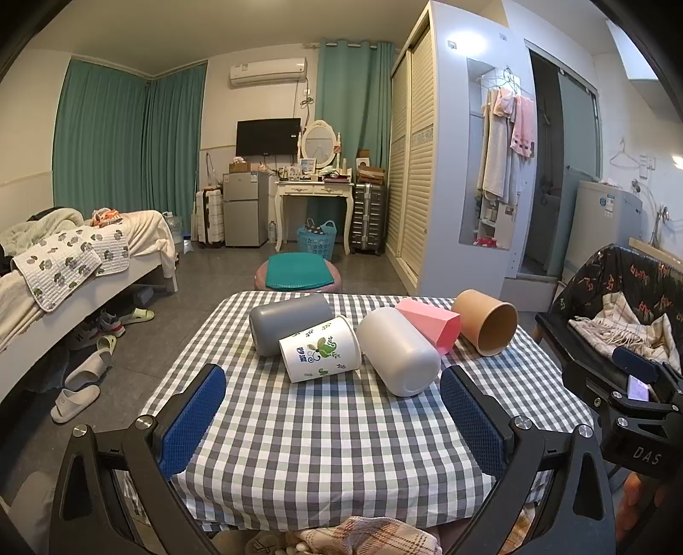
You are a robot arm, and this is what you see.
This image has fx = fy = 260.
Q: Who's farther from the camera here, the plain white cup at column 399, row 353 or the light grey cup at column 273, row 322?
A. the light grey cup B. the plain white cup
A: A. the light grey cup
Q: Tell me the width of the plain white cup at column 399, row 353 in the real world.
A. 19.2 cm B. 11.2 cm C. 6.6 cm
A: C. 6.6 cm
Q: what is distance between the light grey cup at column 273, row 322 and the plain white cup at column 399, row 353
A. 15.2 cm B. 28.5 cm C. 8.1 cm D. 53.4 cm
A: A. 15.2 cm
